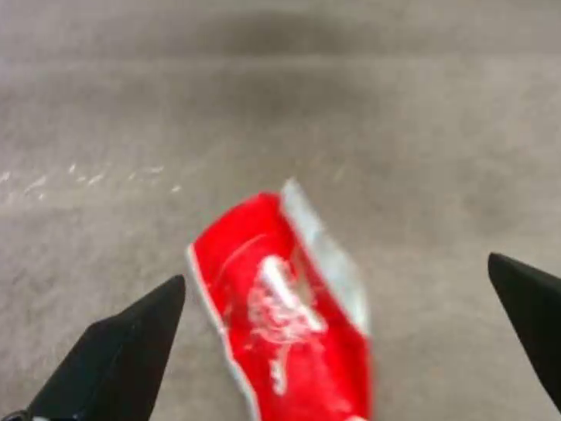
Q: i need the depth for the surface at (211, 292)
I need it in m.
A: 0.268 meters
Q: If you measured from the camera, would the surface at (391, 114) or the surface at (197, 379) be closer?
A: the surface at (197, 379)
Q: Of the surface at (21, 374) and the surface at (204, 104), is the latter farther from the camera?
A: yep
